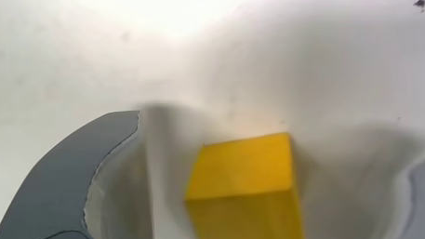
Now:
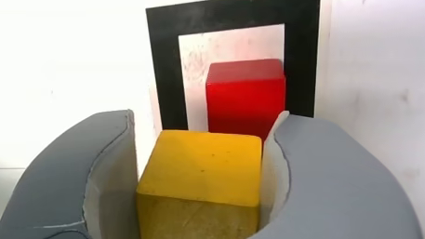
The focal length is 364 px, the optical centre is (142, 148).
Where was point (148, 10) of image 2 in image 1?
out of view
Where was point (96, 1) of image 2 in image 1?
out of view
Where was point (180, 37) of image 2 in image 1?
out of view
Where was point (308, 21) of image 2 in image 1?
out of view
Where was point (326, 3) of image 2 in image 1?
out of view
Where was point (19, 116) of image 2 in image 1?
out of view
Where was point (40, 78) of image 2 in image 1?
out of view
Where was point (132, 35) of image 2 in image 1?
out of view
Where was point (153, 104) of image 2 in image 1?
out of view
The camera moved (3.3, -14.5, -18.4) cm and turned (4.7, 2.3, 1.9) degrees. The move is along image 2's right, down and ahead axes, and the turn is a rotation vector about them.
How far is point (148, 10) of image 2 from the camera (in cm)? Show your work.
In image 1: out of view, so can't triangulate
Depth ~ 22.0 cm
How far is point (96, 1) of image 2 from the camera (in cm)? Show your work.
In image 1: out of view, so can't triangulate
Depth ~ 22.5 cm
